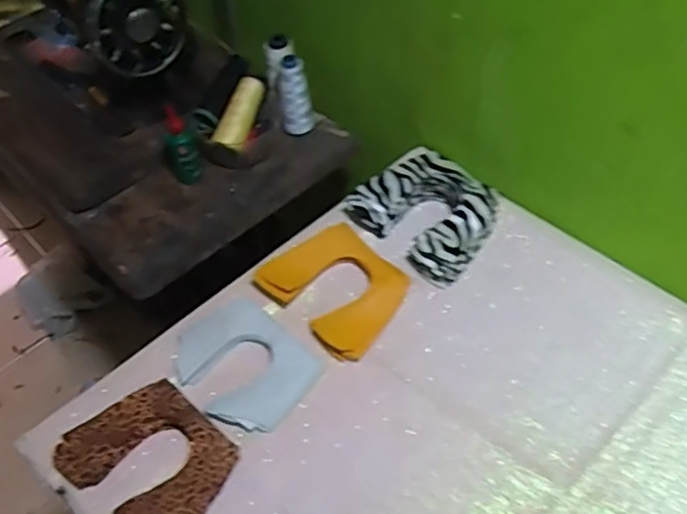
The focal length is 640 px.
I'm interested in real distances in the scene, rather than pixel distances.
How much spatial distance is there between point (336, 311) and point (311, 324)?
3.2cm

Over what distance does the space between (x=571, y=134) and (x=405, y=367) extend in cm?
32.1

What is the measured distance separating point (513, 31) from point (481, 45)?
45 millimetres

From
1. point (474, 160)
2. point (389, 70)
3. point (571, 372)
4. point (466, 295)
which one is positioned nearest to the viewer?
point (571, 372)

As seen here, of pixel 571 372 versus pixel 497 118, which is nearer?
pixel 571 372

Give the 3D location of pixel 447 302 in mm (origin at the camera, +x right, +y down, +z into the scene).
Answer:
(120, 53, 736)

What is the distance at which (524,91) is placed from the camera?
2.405 ft

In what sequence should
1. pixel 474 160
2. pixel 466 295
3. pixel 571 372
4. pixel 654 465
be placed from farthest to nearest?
pixel 474 160, pixel 466 295, pixel 571 372, pixel 654 465

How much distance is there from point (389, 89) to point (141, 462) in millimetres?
592

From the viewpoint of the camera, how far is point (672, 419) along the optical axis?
2.055ft

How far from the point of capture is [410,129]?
892mm

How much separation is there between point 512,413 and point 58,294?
4.400ft

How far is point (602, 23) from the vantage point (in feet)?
2.053

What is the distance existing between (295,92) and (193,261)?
10.97 inches

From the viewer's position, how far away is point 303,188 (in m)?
0.934

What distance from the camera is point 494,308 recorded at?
0.729 m

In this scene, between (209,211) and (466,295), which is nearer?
(466,295)

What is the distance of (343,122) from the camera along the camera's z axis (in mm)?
962

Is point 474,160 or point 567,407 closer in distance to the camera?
point 567,407

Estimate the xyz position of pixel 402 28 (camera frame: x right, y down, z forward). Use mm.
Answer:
(79, -303, 864)

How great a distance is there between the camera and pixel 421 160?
81.3 centimetres

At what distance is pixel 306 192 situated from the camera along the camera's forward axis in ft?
3.030

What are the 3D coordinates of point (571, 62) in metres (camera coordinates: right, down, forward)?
(0.236, -0.202, 0.673)
